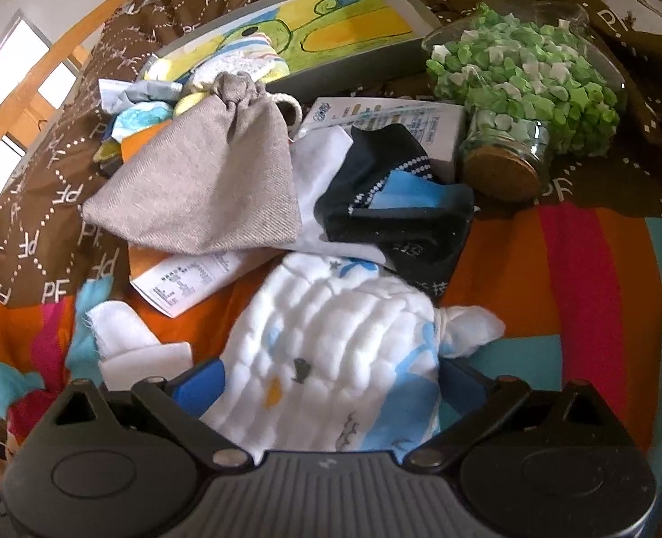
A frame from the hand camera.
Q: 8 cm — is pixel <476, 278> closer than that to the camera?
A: no
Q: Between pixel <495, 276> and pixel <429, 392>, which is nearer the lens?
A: pixel <429, 392>
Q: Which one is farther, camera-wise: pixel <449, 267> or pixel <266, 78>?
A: pixel <266, 78>
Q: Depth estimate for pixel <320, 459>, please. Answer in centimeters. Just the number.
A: 5.6
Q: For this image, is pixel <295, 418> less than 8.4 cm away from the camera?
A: no
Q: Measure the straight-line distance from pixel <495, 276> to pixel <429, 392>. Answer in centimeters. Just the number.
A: 7.5
